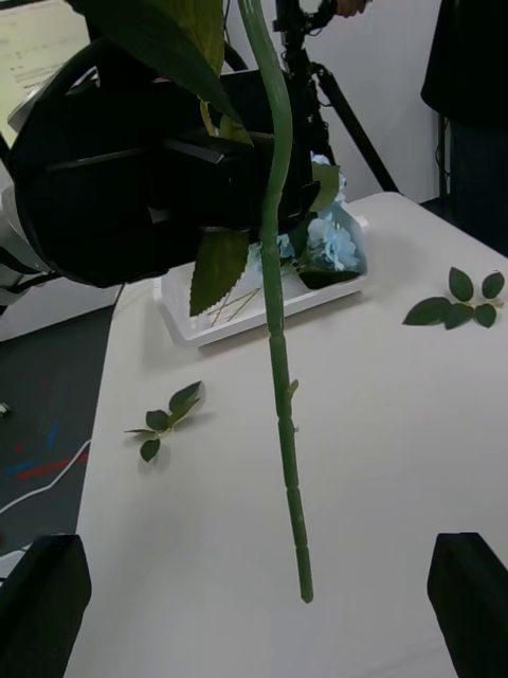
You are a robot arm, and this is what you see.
Input: For this image, is the spot at pixel (137, 447) less than 300 millimeters away from the camera? True or false?
Output: False
Input: Please report the distance between the lens and the spot at pixel (467, 303). Use millimeters.
Output: Close to 623 millimeters.
Input: in the picture how much farther away the spot at pixel (22, 316) is than the spot at pixel (338, 631)
Use millimeters.
Output: Something like 2071 millimeters.
Input: Which is nearest the camera out of the spot at pixel (98, 368) and the spot at pixel (137, 488)?
Output: Closer: the spot at pixel (137, 488)
Input: What's the depth to the spot at pixel (355, 153) (millimeters)?
Output: Roughly 2142 millimeters from the viewpoint.
